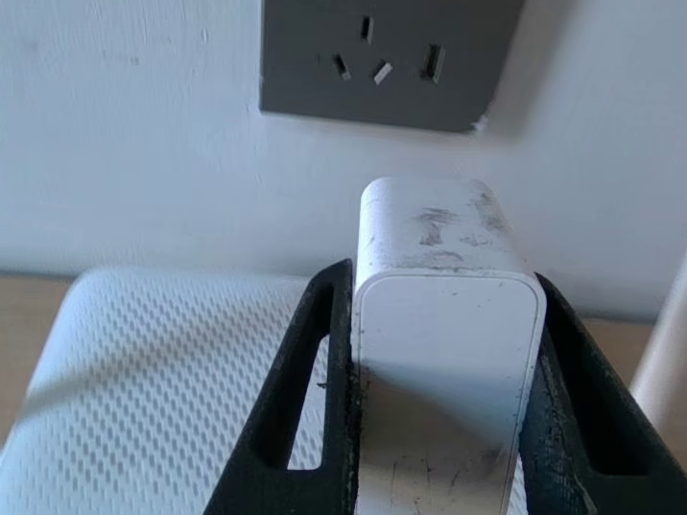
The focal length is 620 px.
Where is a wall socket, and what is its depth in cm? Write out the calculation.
Pixel: (387, 33)
Endpoints: (263, 37), (508, 45)
Apparent size = √((508 − 263)² + (45 − 37)²) = 245 px
Actual size ≈ 8.4 cm
Depth = focal length × actual size / apparent size = 620 × 8.4 / 245 = 21.3 cm
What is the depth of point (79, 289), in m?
0.248
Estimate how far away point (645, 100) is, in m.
0.260
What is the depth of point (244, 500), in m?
0.075
